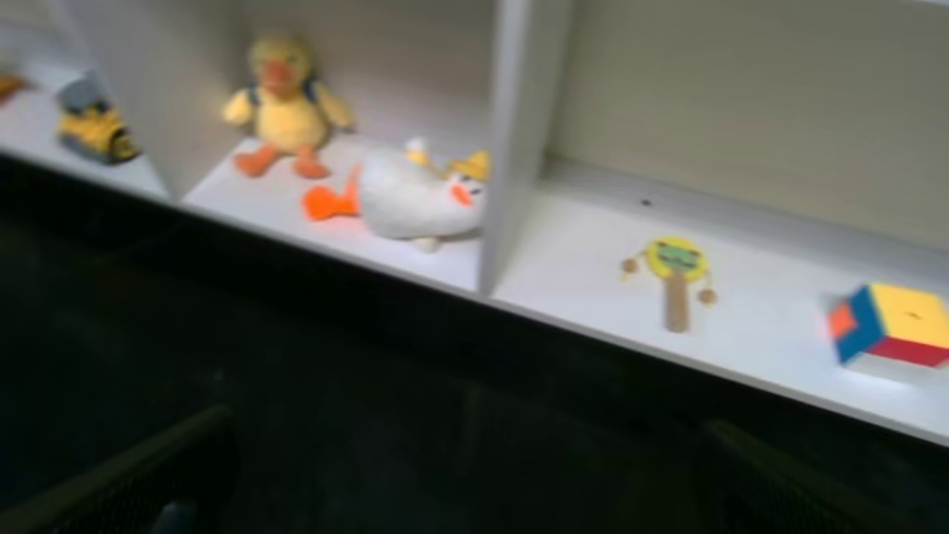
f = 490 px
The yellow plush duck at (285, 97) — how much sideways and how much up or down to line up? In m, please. left 0.184 m, then up 0.002 m
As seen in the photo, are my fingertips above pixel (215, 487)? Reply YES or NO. YES
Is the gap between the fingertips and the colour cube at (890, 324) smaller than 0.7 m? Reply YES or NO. YES
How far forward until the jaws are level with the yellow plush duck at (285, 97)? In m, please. 0.405 m
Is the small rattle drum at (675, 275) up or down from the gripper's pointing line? down
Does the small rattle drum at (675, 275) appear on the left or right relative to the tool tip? right
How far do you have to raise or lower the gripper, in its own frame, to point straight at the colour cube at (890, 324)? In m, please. down 0.121 m
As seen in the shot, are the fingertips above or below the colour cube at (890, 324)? below
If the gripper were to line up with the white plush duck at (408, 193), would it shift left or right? left
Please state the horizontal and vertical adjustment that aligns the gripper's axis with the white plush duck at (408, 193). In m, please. left 0.057 m, then down 0.057 m
